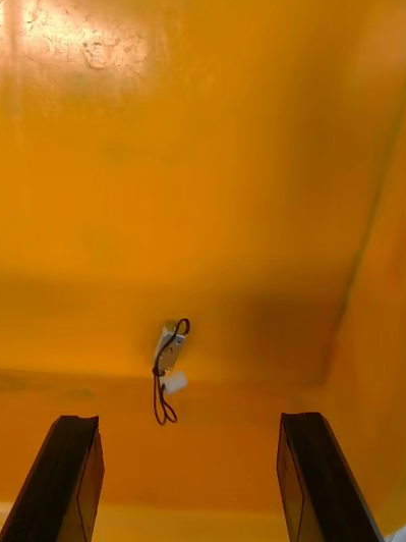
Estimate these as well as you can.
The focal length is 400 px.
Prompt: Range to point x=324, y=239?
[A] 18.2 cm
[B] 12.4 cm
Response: [A]

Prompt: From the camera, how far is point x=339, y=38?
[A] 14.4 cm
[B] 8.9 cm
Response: [A]

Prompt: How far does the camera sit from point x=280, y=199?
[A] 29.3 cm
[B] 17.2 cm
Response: [B]

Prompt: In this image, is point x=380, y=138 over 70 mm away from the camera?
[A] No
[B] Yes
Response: [B]

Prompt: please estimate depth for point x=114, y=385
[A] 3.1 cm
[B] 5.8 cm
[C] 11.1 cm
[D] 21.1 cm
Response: [D]

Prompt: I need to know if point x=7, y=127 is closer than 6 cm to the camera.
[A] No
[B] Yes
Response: [A]

